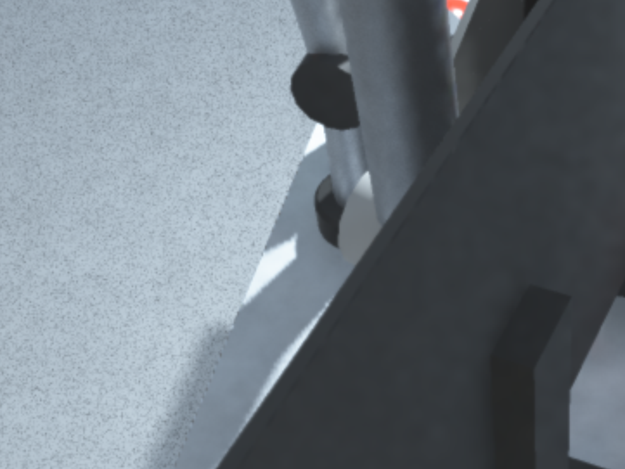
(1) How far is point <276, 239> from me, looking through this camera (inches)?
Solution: 46.0
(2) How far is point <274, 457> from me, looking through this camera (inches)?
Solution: 18.8
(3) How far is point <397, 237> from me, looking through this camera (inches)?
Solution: 20.7
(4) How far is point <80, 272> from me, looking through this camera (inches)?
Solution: 98.9
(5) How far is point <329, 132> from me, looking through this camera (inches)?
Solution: 42.5
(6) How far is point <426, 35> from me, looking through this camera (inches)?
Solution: 30.9
